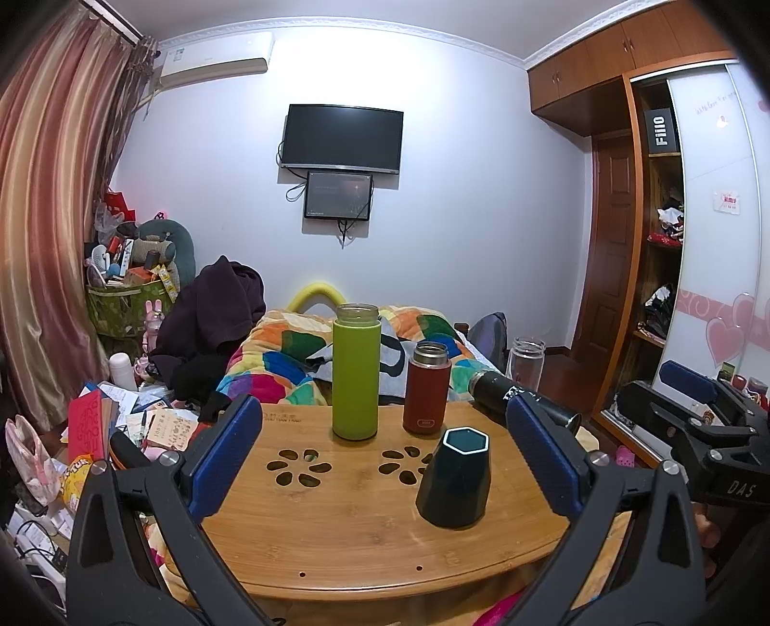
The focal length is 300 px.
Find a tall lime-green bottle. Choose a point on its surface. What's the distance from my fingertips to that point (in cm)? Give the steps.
Where the fingertips would meet: pixel (385, 388), depth ≈ 13.1 cm
Tall lime-green bottle: pixel (356, 324), depth ≈ 35.4 cm
Ahead = object depth − fingertip depth = 35.4 − 13.1 = 22.3 cm
Right of the fingertips ≈ -3.4 cm
Down from the fingertips ≈ -1.8 cm
Total distance = √(ahead² + right² + down²) = √(22.3² + (-3.4)² + (-1.8)²) = 22.6 cm
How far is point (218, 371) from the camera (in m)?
0.716
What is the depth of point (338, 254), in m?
1.840
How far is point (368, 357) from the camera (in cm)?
36.5
